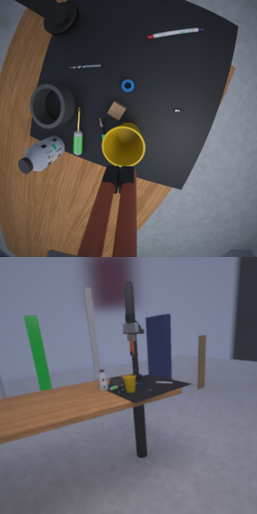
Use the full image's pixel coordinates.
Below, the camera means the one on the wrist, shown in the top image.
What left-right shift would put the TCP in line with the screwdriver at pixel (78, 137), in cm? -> Left 11.0 centimetres
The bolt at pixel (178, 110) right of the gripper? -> Yes
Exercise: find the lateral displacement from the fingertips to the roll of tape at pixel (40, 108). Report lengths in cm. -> Left 20.6 centimetres
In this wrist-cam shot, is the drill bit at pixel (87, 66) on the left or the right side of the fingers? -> Left
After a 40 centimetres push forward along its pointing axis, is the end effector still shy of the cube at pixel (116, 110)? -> No
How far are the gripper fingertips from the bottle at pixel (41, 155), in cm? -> 21.7 centimetres
